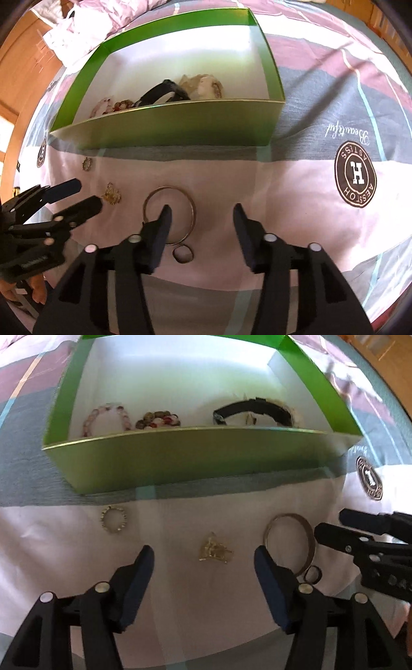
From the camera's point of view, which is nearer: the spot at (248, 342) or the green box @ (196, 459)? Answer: the green box @ (196, 459)
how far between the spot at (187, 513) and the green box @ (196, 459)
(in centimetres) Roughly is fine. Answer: 5 cm
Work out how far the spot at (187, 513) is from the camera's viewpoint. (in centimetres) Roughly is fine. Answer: 16 cm
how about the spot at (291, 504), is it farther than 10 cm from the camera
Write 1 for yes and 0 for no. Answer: 1
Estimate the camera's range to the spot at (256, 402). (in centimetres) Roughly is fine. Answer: 17 cm
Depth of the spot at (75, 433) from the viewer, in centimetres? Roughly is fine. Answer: 14 cm
